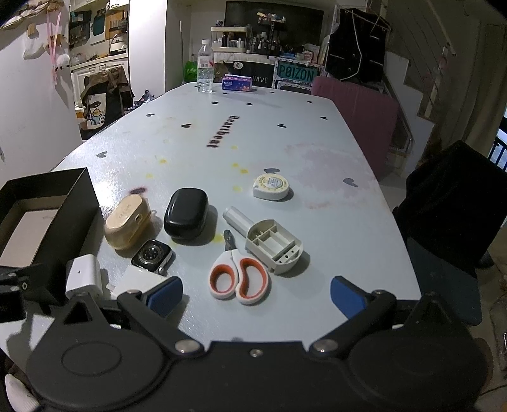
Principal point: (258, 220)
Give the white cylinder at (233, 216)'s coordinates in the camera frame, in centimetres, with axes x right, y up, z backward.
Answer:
[-3.1, 0.4, -28.8]
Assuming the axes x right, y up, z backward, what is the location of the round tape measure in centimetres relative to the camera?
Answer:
[1.6, 4.9, -34.8]
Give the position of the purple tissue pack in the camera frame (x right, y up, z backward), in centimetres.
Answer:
[-11.1, 55.7, -83.6]
